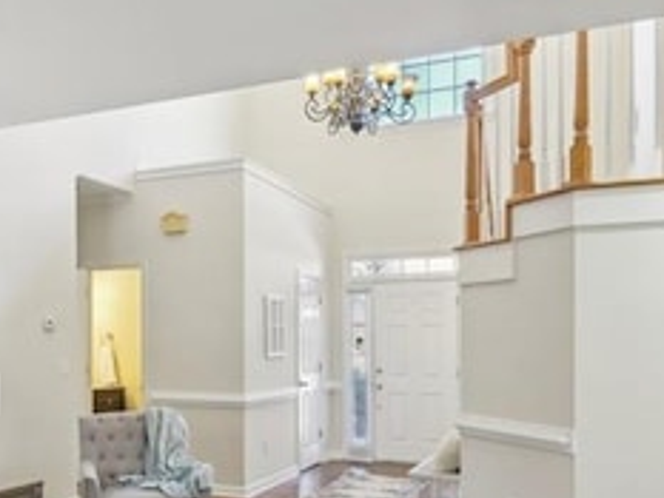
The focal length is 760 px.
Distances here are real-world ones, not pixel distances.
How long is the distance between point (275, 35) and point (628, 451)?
261 centimetres

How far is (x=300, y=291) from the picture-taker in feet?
26.6

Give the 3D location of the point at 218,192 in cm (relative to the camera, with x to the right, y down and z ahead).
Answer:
(-107, -48, 688)

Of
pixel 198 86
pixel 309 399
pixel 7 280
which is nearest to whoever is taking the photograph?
pixel 198 86

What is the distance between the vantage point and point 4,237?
17.3 ft

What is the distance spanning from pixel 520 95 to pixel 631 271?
143 cm

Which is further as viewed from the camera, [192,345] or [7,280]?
[192,345]

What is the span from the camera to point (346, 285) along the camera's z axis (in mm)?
9126

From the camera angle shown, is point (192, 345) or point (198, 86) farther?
point (192, 345)

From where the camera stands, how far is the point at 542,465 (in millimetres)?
4230

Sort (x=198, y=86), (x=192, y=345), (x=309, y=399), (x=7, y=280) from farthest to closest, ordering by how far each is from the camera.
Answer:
(x=309, y=399) → (x=192, y=345) → (x=7, y=280) → (x=198, y=86)

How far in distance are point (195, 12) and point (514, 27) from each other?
1.40 metres

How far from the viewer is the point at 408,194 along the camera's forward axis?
29.6 ft

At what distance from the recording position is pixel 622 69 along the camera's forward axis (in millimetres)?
5384

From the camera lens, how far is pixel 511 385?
4.50 metres

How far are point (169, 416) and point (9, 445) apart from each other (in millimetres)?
1357

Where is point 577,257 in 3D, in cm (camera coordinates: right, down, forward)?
(115, 8, 412)

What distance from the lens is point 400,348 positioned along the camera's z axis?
885 centimetres

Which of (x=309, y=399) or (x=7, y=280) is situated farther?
(x=309, y=399)

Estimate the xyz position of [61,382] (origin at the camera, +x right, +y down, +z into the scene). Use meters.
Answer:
(-2.21, 1.08, 5.81)

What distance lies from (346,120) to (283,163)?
3.36 m

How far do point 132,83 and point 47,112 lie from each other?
0.76 m

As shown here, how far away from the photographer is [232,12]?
3.34 meters
